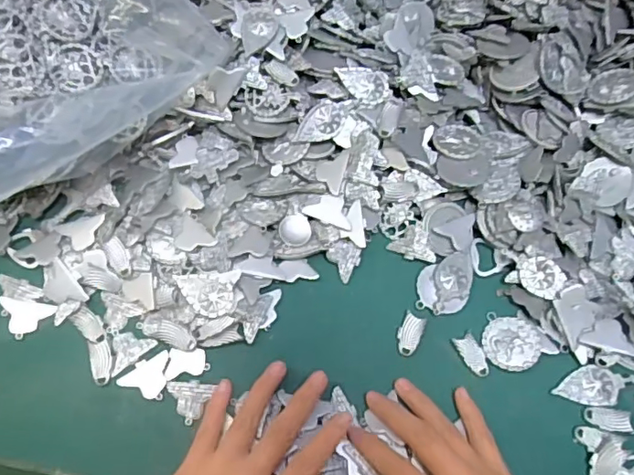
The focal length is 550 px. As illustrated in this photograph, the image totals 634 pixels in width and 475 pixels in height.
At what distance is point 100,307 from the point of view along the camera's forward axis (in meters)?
0.371

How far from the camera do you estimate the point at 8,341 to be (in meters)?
0.359

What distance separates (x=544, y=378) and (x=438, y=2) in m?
0.314

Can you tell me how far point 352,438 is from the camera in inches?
13.45

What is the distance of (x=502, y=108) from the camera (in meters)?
0.451

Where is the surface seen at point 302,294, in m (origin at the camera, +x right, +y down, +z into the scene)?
(-0.011, 0.041, 0.390)

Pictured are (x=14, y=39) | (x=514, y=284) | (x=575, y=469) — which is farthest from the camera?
(x=514, y=284)

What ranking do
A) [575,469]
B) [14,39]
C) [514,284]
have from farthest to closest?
[514,284]
[575,469]
[14,39]

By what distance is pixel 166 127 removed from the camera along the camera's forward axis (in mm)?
409

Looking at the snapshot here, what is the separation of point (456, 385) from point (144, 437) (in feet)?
0.682

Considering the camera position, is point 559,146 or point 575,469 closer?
point 575,469

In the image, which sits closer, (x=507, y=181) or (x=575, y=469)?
(x=575, y=469)

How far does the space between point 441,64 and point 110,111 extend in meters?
0.264

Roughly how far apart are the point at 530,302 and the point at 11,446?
35.7 cm

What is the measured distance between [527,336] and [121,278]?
28.3cm

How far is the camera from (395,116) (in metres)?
0.407

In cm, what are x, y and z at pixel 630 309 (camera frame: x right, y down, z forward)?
(21.6, 5.0, 39.1)

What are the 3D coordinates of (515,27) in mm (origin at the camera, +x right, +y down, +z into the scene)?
(158, -168, 448)

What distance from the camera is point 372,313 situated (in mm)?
389

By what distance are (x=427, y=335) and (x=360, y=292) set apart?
5.4 centimetres

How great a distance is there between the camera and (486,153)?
16.73 inches

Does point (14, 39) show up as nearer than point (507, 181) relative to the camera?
Yes

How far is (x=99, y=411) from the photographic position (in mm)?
346
